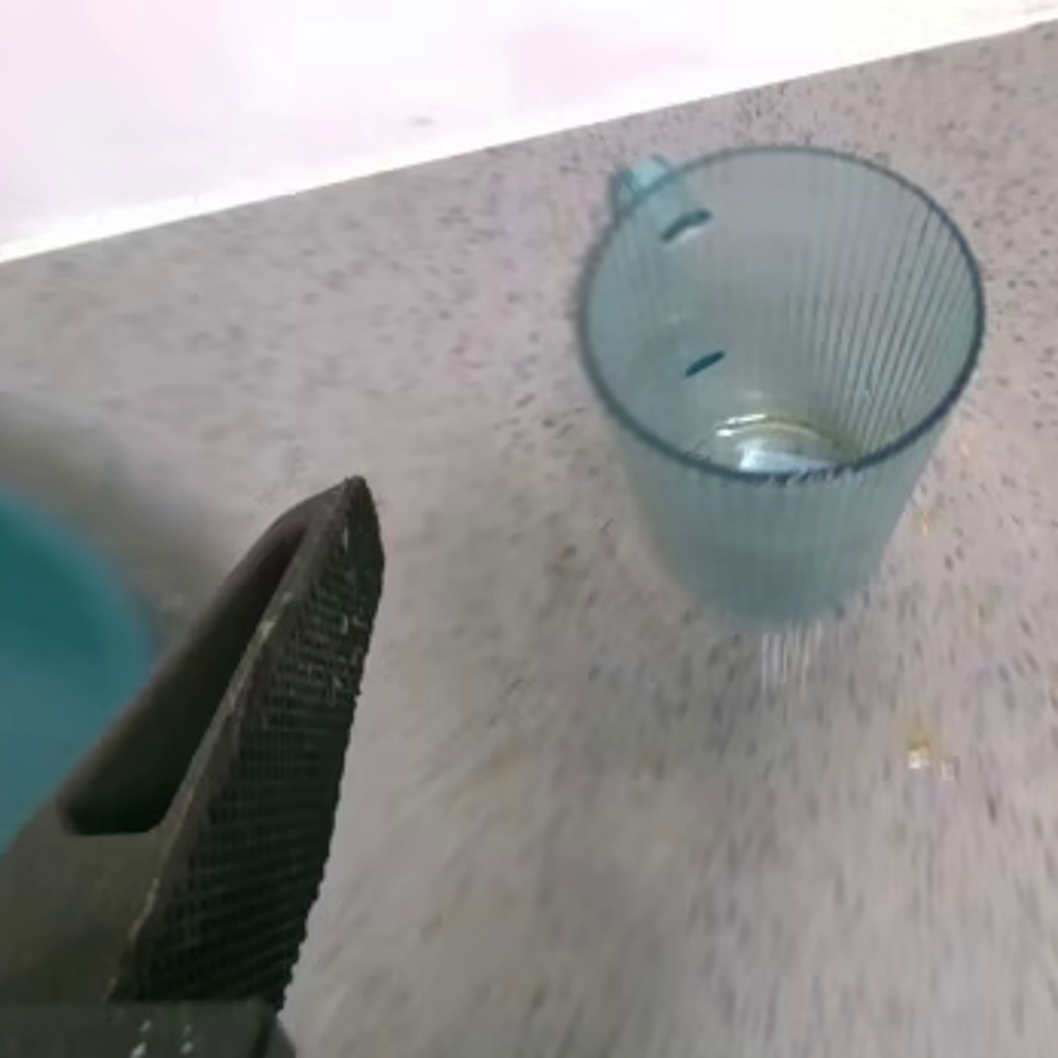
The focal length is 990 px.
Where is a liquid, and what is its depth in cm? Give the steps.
Position in the image: (763, 443)
Edge pixels: (705, 443), (836, 443)
Size in the image = 836 − 705 = 131 px
True size ≈ 4.1 cm
Depth = focal length × true size ÷ size in the image = 990 × 4.1 ÷ 131 = 31.0 cm
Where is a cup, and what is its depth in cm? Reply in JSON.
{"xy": [785, 288], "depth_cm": 25.9}
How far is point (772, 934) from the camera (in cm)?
25.8
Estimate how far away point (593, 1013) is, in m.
0.254
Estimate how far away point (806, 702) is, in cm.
28.2
